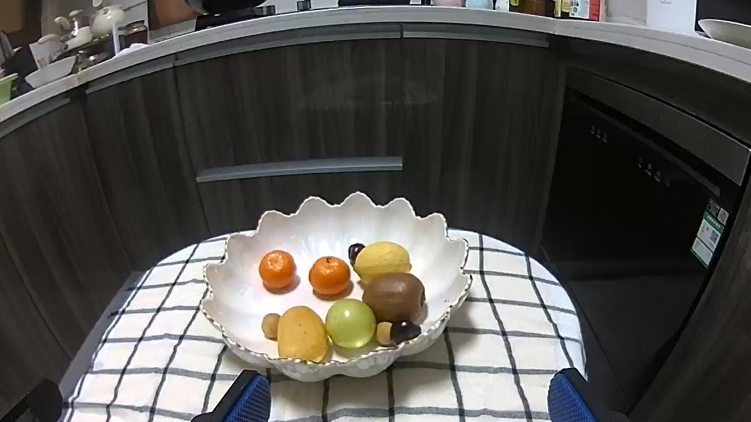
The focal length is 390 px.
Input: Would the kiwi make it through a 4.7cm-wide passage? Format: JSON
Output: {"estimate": false}
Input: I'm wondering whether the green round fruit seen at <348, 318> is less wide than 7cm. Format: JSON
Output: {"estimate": true}
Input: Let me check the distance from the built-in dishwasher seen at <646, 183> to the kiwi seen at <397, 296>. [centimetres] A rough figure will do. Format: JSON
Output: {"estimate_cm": 48}
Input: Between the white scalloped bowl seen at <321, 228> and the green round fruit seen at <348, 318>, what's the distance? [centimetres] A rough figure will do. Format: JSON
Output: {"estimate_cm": 19}
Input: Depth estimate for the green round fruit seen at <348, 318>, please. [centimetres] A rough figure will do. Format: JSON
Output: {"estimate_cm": 35}
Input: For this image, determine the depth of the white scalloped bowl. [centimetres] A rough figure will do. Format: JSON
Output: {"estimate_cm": 50}
